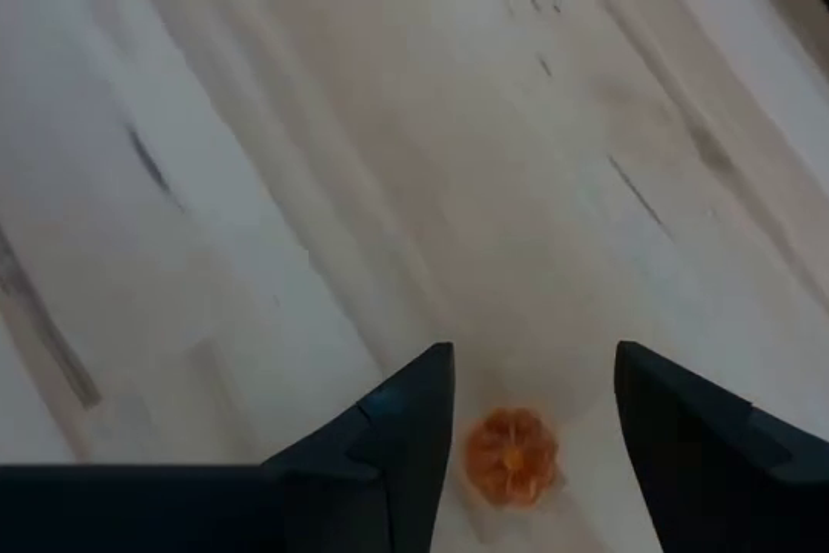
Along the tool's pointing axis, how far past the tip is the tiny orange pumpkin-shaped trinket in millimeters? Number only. 7
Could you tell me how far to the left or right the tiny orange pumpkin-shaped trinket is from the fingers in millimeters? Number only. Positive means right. -3
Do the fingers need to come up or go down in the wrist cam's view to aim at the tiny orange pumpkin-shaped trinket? down
